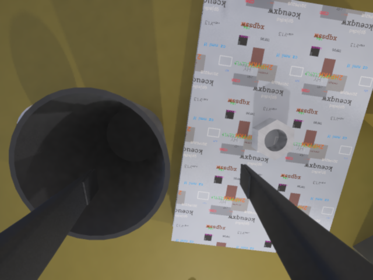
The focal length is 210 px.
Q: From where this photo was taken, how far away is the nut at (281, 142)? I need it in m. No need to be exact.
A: Around 0.20 m.
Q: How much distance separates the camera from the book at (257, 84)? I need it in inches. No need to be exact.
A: Close to 8 in.
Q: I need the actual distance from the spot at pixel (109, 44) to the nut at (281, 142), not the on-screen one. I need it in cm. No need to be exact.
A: Somewhere around 19 cm.
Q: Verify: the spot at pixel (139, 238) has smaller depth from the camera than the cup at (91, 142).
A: no
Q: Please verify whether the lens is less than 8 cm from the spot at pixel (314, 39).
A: no
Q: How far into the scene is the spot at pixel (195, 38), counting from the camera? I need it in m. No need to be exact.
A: 0.21 m, roughly.
